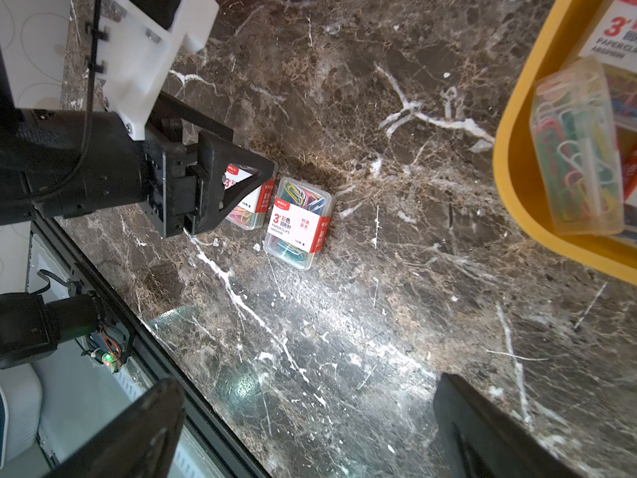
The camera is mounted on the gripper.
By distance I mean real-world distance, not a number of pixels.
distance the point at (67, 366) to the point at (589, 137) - 32 inches.
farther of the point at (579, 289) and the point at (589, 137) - The point at (579, 289).
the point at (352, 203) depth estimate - 9 inches.
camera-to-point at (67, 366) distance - 21 inches.
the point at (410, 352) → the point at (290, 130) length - 9 inches.
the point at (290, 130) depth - 10 inches.
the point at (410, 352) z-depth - 9 inches.
